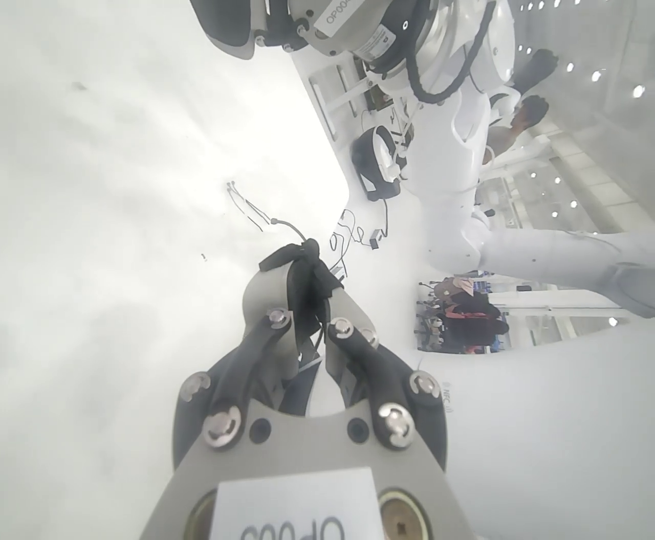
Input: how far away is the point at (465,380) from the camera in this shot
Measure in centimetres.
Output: 30.7
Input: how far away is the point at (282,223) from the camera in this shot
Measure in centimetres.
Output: 45.7
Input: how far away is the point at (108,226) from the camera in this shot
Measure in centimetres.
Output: 24.2
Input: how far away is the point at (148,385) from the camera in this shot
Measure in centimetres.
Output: 25.4
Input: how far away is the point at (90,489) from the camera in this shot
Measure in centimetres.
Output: 21.1
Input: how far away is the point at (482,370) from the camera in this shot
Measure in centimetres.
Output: 30.8
